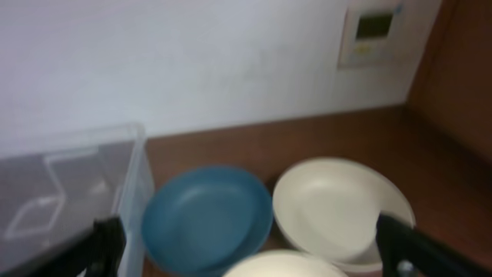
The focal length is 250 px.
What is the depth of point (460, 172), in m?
0.48
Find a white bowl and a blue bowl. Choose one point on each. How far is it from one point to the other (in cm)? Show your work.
White bowl: at (334, 195), depth ~ 45.2 cm
Blue bowl: at (207, 221), depth ~ 42.1 cm
Gap across the image ~ 22.8 cm
Depth gap = 45.2 - 42.1 = 3.1 cm
Straight-line distance = sqrt(gap across the image**2 + depth gap**2) = sqrt(22.8**2 + 3.1**2) = 23.0 cm
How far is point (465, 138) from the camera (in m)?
0.55
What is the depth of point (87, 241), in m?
0.08
